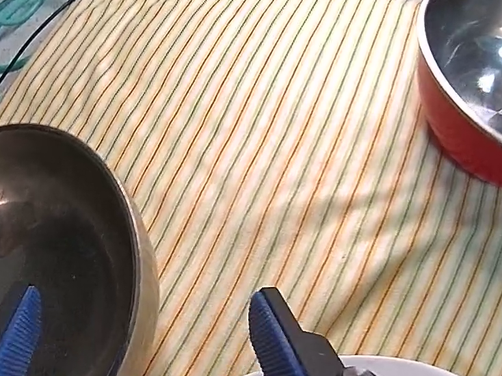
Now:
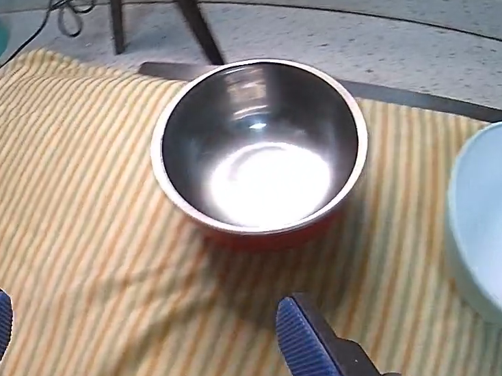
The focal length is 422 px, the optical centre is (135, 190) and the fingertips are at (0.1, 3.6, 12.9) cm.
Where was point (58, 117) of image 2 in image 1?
[234, 2]
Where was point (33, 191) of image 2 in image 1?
[210, 79]
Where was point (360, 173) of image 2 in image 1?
out of view
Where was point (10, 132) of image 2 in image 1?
[168, 12]
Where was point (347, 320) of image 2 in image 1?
out of view
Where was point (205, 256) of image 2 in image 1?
[439, 184]
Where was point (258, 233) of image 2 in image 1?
out of view
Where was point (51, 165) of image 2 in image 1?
[233, 52]
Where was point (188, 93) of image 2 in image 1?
out of view
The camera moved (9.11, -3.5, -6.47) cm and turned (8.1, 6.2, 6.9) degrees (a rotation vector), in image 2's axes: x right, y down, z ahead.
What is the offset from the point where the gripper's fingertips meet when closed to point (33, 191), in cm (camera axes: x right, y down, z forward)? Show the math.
In image 1: (210, 79)
Lens distortion: small
Without the rotation = (210, 79) rotated by (-8.1, -6.2, -6.9) degrees = (152, 137)
Parallax in x = 152 − 33 = 119 px
Pixels from centre = 152 − 135 = 17 px
Depth = (focal length × move right − pixels from centre × move ahead) / parallax = (422 × 9.11 − 17 × (-6.47)) / 119 = (3844.42 − (-109.99)) / 119 = 3954.41 / 119 = 33.2 cm
Right of the camera ≈ -8.2 cm
Down from the camera ≈ 0.1 cm
From the fingertips = (right, down, depth) − fingertips = (-8.2, 0.1, 33.2) − (0.1, 3.6, 12.9) = (-8.3, -3.5, 20.3) cm
Between the fingers? no
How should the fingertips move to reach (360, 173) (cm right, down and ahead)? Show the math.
In image 1: out of view, so can't triangulate
Estimated depth ≈ 18.2 cm
Right of the camera ≈ 10.8 cm
Down from the camera ≈ -0.8 cm
From the fingertips = (right, down, depth) − fingertips = (10.8, -0.8, 18.2) − (0.1, 3.6, 12.9) = (10.7, -4.4, 5.3) cm
Between the fingers? no
